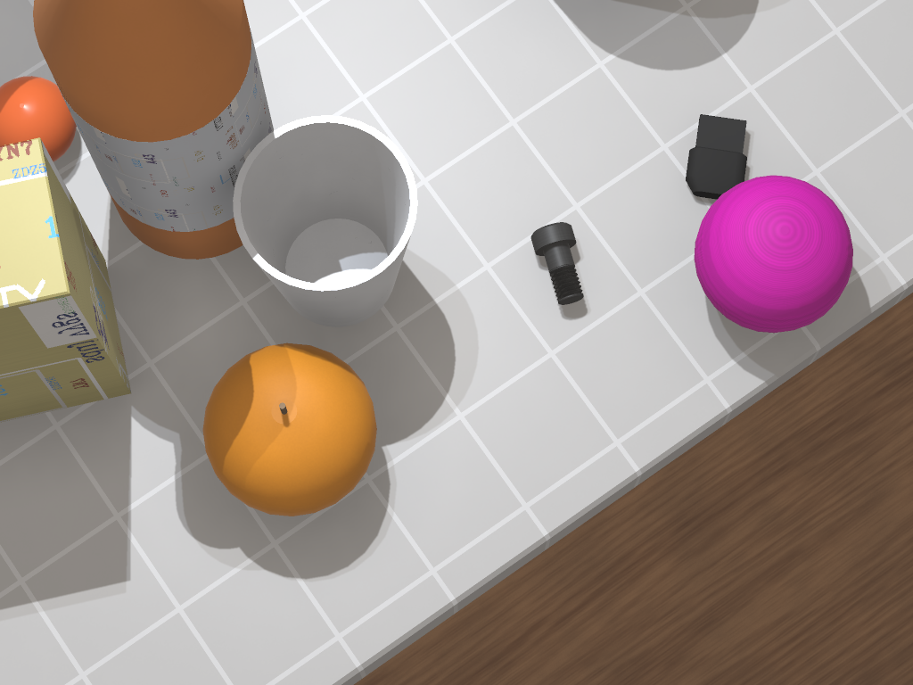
> What is the depth separation between the spot at pixel column 62, row 309 and the cup near column 327, row 216, the farther of the two in cm? Return JSON.
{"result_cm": 14.9}
> Give me the depth of the bolt near column 559, row 259. Give it in cm. Return JSON.
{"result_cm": 95.0}
> For this image, determine the depth of the ball near column 773, row 253. Give it in cm. Return JSON.
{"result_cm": 89.8}
> how far away is the plug near column 717, row 156 from the camera in this shot
Give it in cm. Return JSON.
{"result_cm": 96.6}
> Would you say the spot at pixel column 359, row 129 or the spot at pixel column 740, row 649 is farther from the camera? Return JSON.
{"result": "spot at pixel column 740, row 649"}
